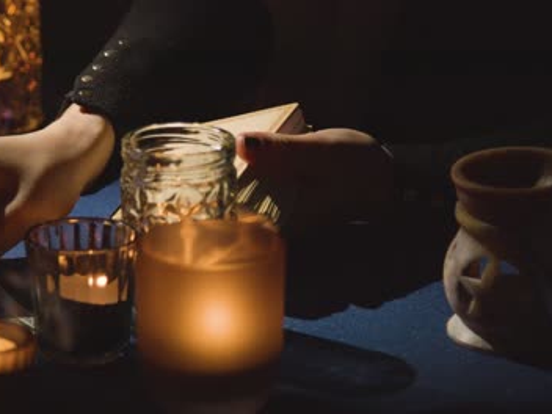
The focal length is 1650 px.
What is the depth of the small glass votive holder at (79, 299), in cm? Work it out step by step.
Opposite edges: (79, 216), (79, 362)
Actual span ≈ 8.4 cm
Span in pixels = 362 − 216 = 146 px
Distance from the camera = focal length × actual span ÷ span in pixels = 1650 × 8.4 ÷ 146 = 94.9 cm
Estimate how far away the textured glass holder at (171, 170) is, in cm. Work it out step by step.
Opposite edges: (120, 178), (237, 178)
Actual span ≈ 7.2 cm
Span in pixels = 237 − 120 = 117 px
Distance from the camera = focal length × actual span ÷ span in pixels = 1650 × 7.2 ÷ 117 = 101.5 cm
